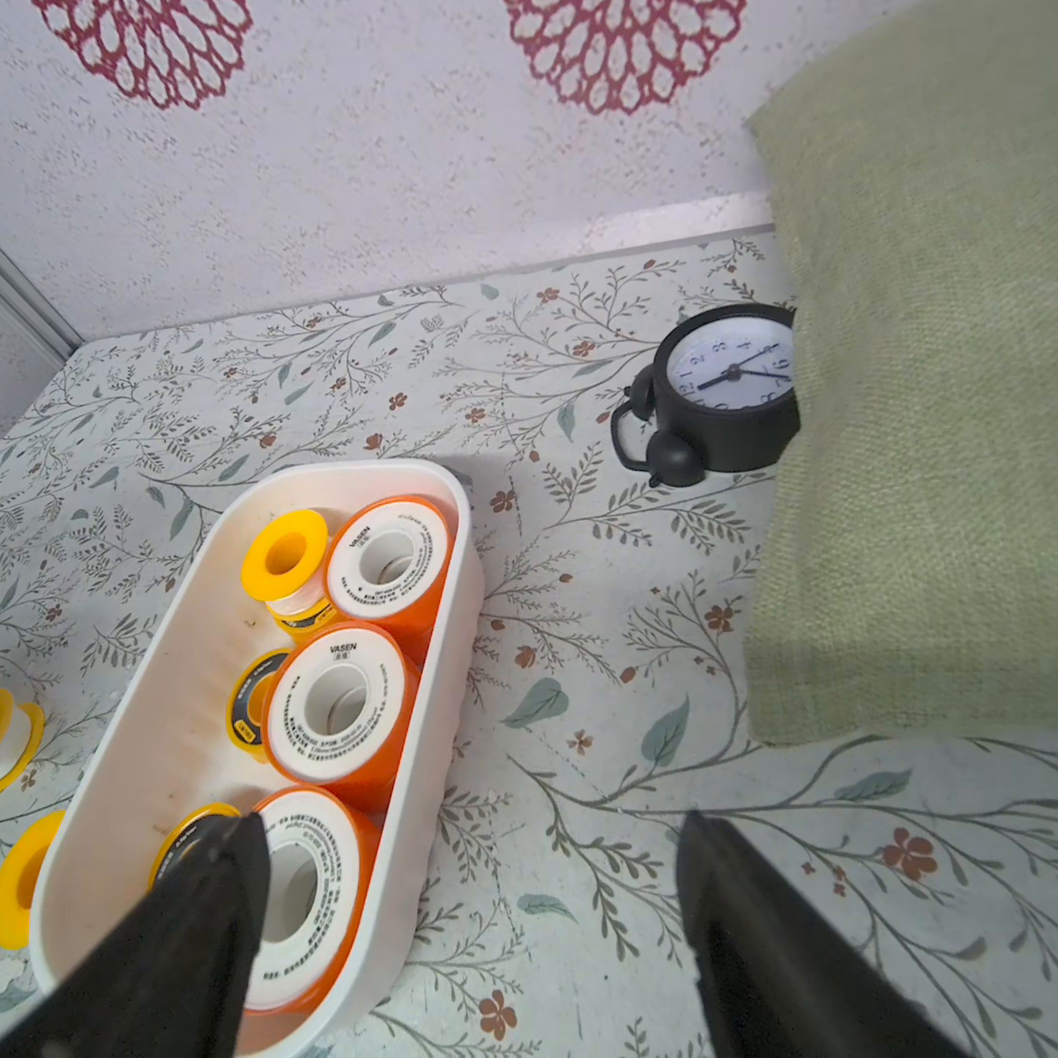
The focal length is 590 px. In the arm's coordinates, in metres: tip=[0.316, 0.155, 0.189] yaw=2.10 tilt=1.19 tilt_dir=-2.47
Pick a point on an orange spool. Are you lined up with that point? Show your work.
Orange spool: at (345, 696)
Going straight down, the gripper lands at: (630, 972)
Offset right in the image ≈ -0.114 m
Offset up in the image ≈ 0.099 m
Image right, in the arm's axes = (cos(yaw), sin(yaw)) = (cos(2.10), sin(2.10)) = (-0.505, 0.863)
Image up, in the arm's axes = (-sin(yaw), cos(yaw)) = (-0.863, -0.505)
Move = offset right * image right + offset up * image up = -0.114 * (-0.505, 0.863) + 0.099 * (-0.863, -0.505) = (-0.028, -0.148) m
Goal = tip + move = (0.316, 0.155) + (-0.028, -0.148) = (0.288, 0.007) m
Length of the move = sqrt((-0.028)^2 + (-0.148)^2) = 0.151 m
Lined up (within 0.02 m)? 0.151 >= 0.02, so no
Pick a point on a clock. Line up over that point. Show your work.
Clock: at (715, 387)
Going straight down, the gripper lands at: (630, 972)
Offset right in the image ≈ 0.091 m
Offset up in the image ≈ 0.245 m
Image right, in the arm's axes = (cos(yaw), sin(yaw)) = (cos(2.10), sin(2.10)) = (-0.505, 0.863)
Image up, in the arm's axes = (-sin(yaw), cos(yaw)) = (-0.863, -0.505)
Move = offset right * image right + offset up * image up = 0.091 * (-0.505, 0.863) + 0.245 * (-0.863, -0.505) = (-0.257, -0.045) m
Goal = tip + move = (0.316, 0.155) + (-0.257, -0.045) = (0.059, 0.110) m
Length of the move = sqrt((-0.257)^2 + (-0.045)^2) = 0.261 m
Lined up before moving (within 0.02 m)? 0.261 >= 0.02, so no
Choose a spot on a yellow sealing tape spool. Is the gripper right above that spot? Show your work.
Yellow sealing tape spool: at (15, 879)
Going straight down, the gripper lands at: (630, 972)
Offset right in the image ≈ -0.301 m
Offset up in the image ≈ 0.038 m
Image right, in the arm's axes = (cos(yaw), sin(yaw)) = (cos(2.10), sin(2.10)) = (-0.505, 0.863)
Image up, in the arm's axes = (-sin(yaw), cos(yaw)) = (-0.863, -0.505)
Move = offset right * image right + offset up * image up = -0.301 * (-0.505, 0.863) + 0.038 * (-0.863, -0.505) = (0.119, -0.279) m
Goal = tip + move = (0.316, 0.155) + (0.119, -0.279) = (0.435, -0.124) m
Length of the move = sqrt(0.119^2 + (-0.279)^2) = 0.303 m
Lined up (within 0.02 m)? 0.303 >= 0.02, so no
